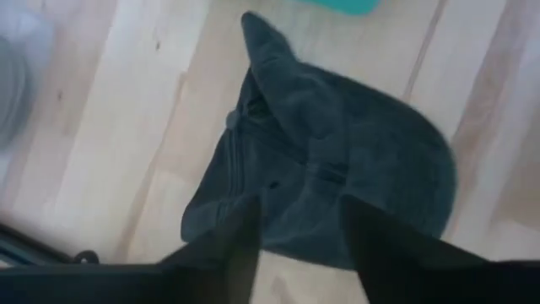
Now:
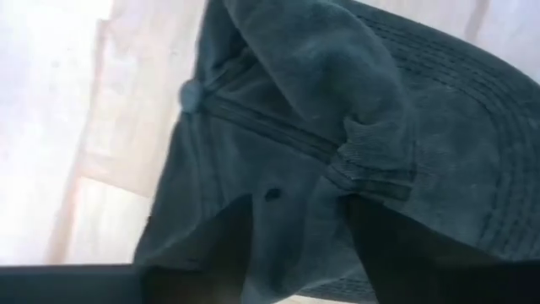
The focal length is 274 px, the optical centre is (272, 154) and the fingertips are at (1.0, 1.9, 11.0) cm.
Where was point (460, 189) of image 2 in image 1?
[375, 180]
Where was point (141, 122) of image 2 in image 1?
[199, 135]
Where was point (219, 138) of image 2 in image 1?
[247, 145]
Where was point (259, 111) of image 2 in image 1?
[271, 133]
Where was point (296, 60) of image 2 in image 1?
[285, 105]
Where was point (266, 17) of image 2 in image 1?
[271, 81]
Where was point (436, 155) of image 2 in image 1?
[362, 160]
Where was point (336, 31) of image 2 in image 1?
[305, 91]
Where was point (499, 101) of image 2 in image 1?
[403, 131]
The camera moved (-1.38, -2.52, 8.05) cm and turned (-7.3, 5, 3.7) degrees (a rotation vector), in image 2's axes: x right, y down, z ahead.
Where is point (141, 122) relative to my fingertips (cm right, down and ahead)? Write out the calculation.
In image 1: (199, 135)
Lens distortion: small
Without the rotation = (199, 135) rotated by (7.3, -5, -3.7) degrees = (169, 104)
Shift in x = 169 - 141 = 28 px
Pixels from centre = 169 - 272 = -103 px
Depth = (focal length * move right - pixels from centre * move ahead) / shift = (274 * (-1.38) - (-103) * 8.05) / 28 = (-378.12 - (-829.15)) / 28 = 451.03 / 28 = 16.1 cm
Right of the camera = (x - centre x) * depth / focal length = (141 - 272) * 16.1 / 274 = -7.7 cm
Down from the camera = (y - centre y) * depth / focal length = (122 - 154) * 16.1 / 274 = -1.9 cm
Offset = (right, down, depth) - fingertips = (-7.7, -1.9, 16.1) - (1.0, 1.9, 11.0) = (-8.7, -3.8, 5.1) cm
If I closed now, would that point be between the fingertips? no
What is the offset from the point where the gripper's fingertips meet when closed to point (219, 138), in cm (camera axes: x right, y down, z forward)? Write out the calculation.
In image 1: (247, 145)
Lens distortion: small
Without the rotation = (247, 145) rotated by (7.3, -5, -3.7) degrees = (220, 112)
Shift in y = 112 - 138 = -26 px
Pixels from centre = 112 - 154 = -42 px
Depth = (focal length * move down - pixels from centre * move ahead) / shift = (274 * (-2.52) - (-42) * 8.05) / (-26) = (-690.48 - (-338.1)) / (-26) = -352.38 / (-26) = 13.6 cm
Right of the camera = (x - centre x) * depth / focal length = (219 - 272) * 13.6 / 274 = -2.6 cm
Down from the camera = (y - centre y) * depth / focal length = (138 - 154) * 13.6 / 274 = -0.8 cm
Offset = (right, down, depth) - fingertips = (-2.6, -0.8, 13.6) - (1.0, 1.9, 11.0) = (-3.6, -2.7, 2.6) cm
If I closed now, would that point be between the fingertips? no
